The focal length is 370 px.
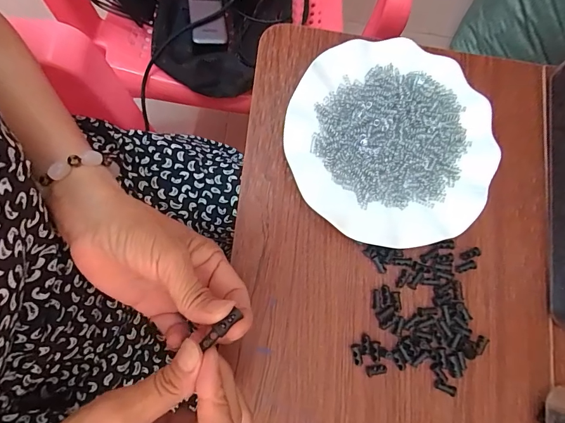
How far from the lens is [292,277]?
0.323 metres

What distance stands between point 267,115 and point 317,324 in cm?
19.3

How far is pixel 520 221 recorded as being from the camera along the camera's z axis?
35.6 centimetres

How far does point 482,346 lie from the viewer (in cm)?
32.3

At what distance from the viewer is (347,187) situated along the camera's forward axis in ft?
1.084

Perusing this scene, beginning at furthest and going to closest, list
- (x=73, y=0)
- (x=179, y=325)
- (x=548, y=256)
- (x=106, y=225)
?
(x=73, y=0) → (x=548, y=256) → (x=179, y=325) → (x=106, y=225)

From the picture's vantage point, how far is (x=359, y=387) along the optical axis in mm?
310

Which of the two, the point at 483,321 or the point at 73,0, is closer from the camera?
the point at 483,321

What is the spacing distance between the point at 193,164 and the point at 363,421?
305mm

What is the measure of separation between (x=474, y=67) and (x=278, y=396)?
14.66 inches

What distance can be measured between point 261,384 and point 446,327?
0.540ft

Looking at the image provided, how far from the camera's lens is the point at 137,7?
54.8 cm

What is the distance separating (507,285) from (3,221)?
0.390m

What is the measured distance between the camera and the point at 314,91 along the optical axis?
0.333 meters

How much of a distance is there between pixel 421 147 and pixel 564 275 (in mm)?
169

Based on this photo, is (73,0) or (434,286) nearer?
(434,286)

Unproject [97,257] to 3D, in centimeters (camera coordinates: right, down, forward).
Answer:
(-11.9, 3.0, 24.1)

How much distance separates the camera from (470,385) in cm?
31.7

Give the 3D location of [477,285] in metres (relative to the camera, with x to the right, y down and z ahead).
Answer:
(0.176, 0.067, 0.336)

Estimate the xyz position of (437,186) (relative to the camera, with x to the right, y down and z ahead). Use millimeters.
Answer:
(139, -22, 335)

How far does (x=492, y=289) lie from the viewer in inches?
13.41

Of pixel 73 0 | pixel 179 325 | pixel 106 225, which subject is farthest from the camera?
pixel 73 0
